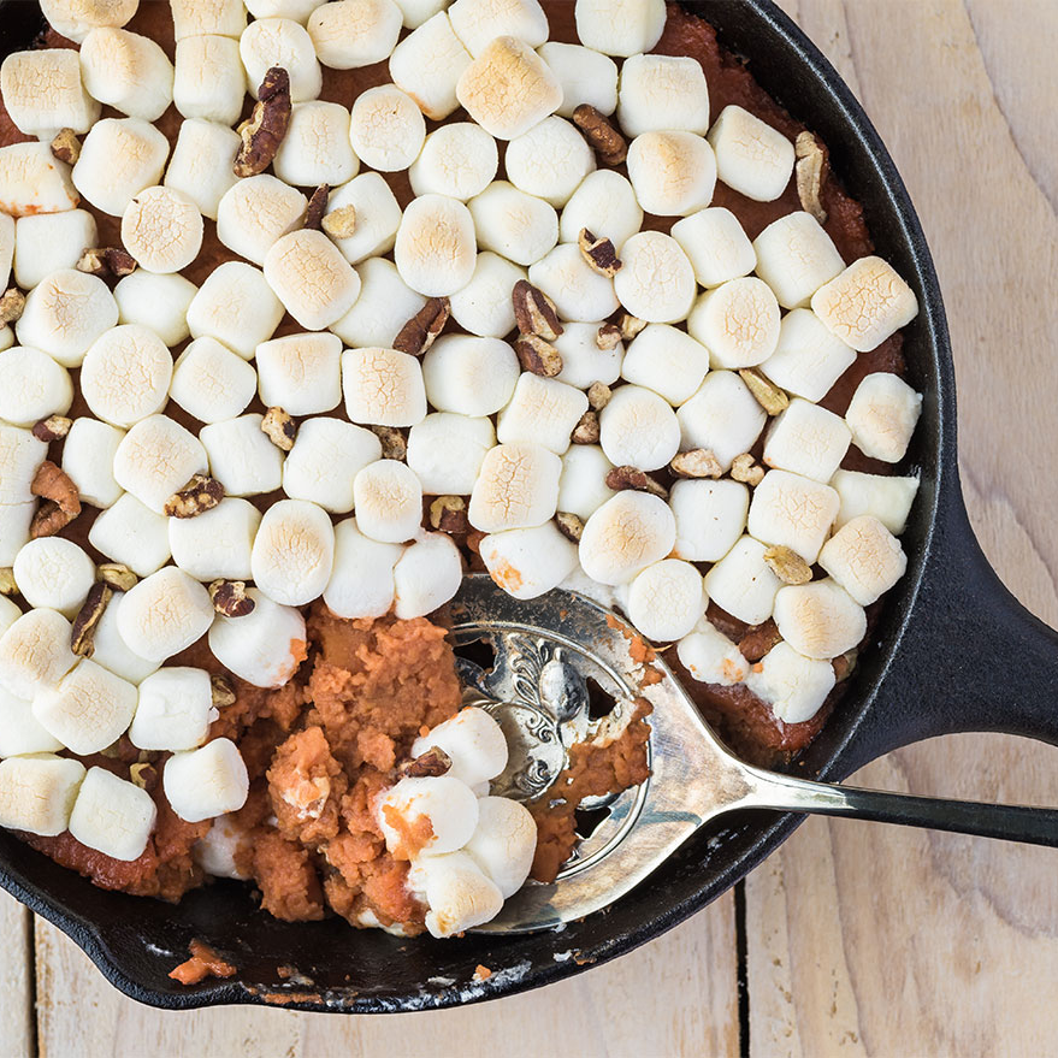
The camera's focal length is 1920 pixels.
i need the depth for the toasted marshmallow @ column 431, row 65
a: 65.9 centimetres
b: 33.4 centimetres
b
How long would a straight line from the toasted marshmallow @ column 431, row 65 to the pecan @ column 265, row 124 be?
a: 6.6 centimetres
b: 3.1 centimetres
b
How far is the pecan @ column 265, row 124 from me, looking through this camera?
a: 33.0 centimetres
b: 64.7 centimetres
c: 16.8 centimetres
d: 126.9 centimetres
a
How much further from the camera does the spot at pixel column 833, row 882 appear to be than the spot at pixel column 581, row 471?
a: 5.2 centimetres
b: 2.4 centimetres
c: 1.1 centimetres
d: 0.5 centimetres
a
